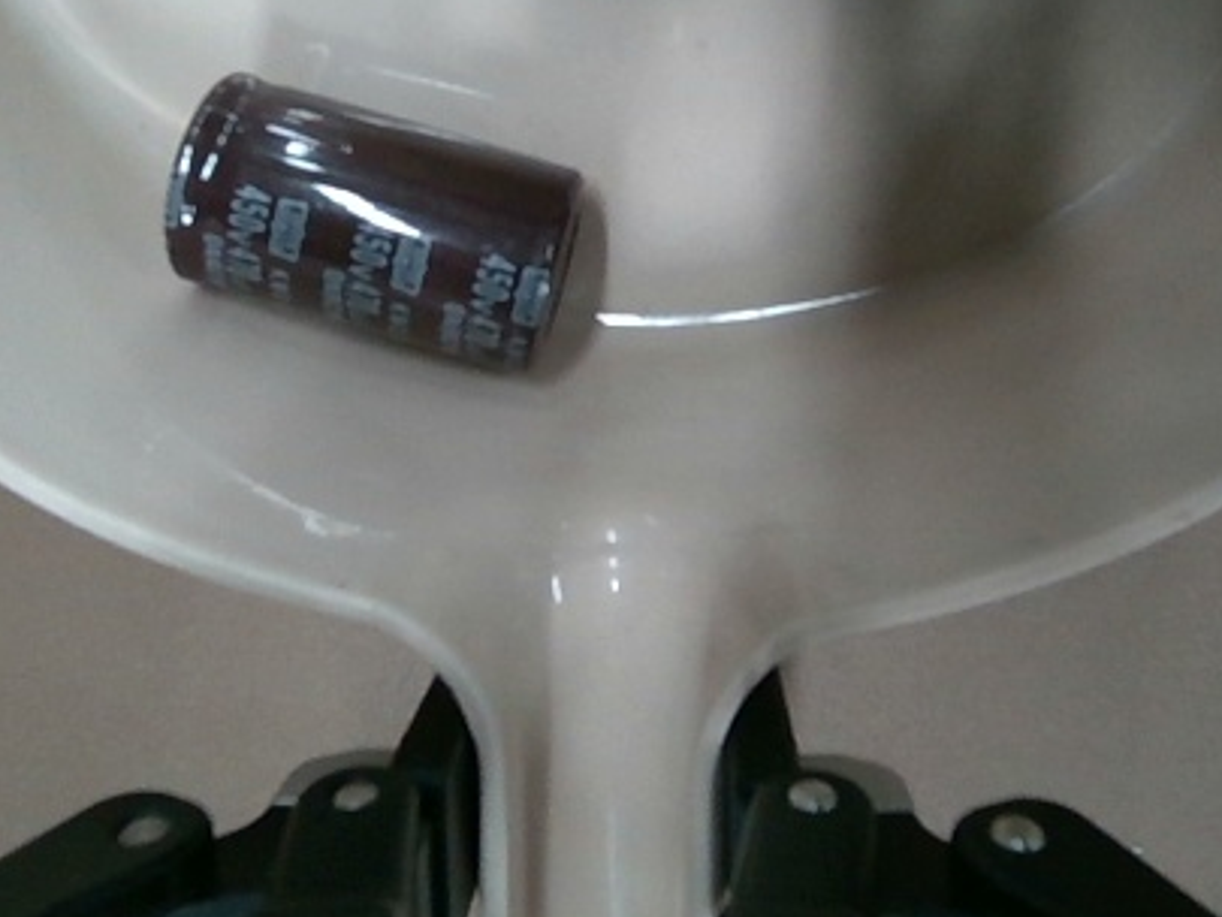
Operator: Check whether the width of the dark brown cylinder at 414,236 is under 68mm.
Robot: yep
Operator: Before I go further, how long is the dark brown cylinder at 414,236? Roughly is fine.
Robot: 60mm
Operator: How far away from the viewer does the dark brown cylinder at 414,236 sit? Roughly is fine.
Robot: 182mm
